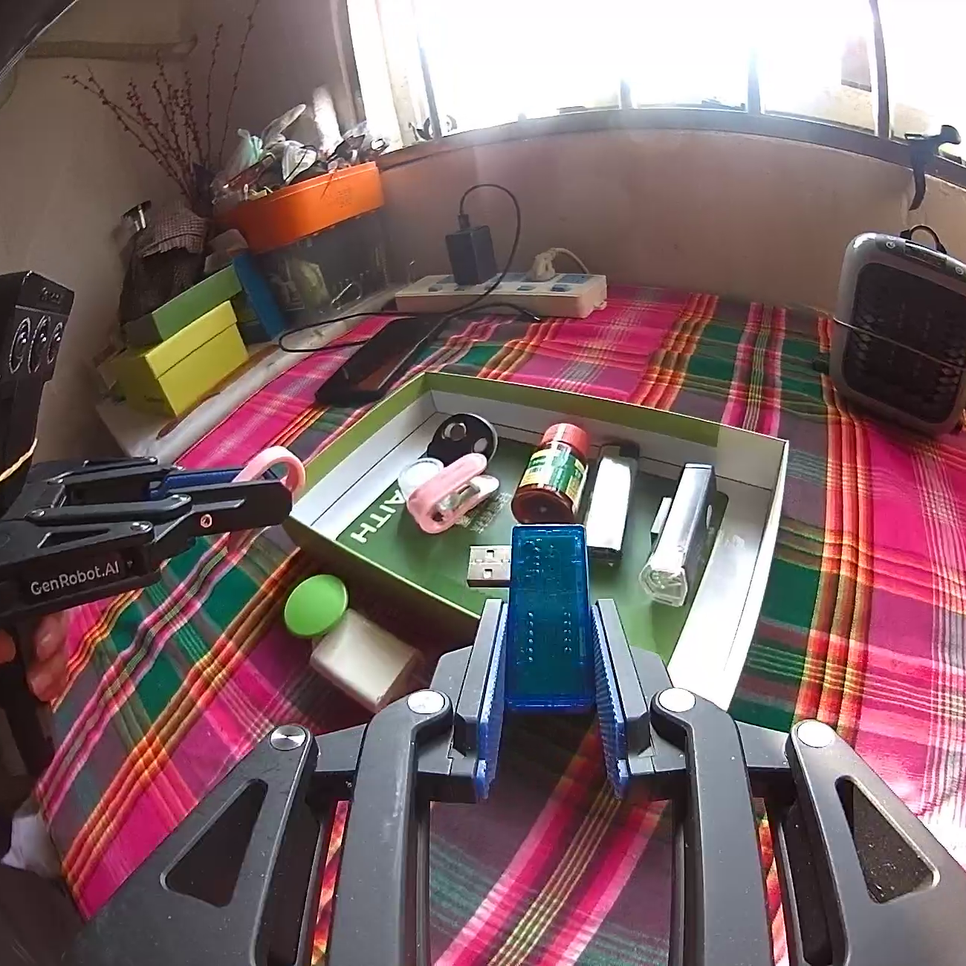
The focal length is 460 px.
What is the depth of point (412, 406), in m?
0.305
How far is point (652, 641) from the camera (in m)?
0.180
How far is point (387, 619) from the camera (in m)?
0.204
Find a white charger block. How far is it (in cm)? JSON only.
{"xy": [360, 658], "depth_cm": 16.6}
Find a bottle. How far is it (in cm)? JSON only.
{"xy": [549, 491], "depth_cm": 20.9}
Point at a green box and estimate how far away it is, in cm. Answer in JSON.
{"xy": [215, 290], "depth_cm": 44.7}
